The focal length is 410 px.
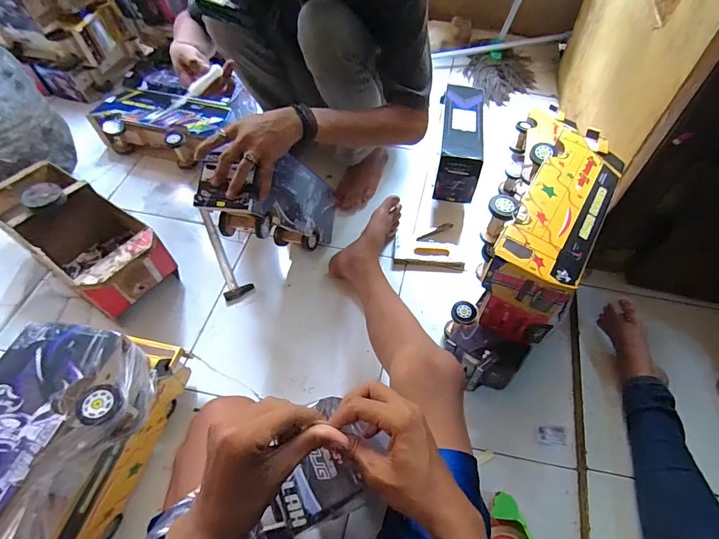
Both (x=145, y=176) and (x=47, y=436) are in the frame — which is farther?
(x=145, y=176)

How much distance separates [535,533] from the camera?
2.149ft

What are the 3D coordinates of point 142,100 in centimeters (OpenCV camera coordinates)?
(-57.4, -45.6, 117.0)

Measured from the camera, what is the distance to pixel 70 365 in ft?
1.907

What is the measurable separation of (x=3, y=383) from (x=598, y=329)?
95.8 cm

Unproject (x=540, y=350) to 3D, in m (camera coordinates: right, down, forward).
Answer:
(0.374, 0.167, 0.793)

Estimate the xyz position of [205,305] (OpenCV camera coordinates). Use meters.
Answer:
(-0.333, 0.079, 0.939)

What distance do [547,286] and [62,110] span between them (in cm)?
141.8

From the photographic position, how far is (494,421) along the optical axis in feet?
2.471

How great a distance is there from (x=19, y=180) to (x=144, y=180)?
27.1 cm

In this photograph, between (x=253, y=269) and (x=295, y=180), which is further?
(x=253, y=269)

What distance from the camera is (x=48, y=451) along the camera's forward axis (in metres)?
0.536

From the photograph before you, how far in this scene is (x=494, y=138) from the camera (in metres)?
1.234

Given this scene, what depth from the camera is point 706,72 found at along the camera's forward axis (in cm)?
53.6

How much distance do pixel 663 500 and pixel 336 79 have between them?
92.8cm

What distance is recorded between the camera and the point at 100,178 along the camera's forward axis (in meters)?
1.165

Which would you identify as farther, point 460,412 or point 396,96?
point 396,96

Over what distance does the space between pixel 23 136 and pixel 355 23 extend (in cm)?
79.0

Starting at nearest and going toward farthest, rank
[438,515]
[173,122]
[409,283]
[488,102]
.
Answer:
[438,515], [409,283], [173,122], [488,102]

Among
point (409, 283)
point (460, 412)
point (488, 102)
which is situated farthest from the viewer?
point (488, 102)

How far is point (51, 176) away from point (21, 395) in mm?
604

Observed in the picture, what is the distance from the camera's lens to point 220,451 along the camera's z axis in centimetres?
32.2

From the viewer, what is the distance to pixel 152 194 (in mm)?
1138
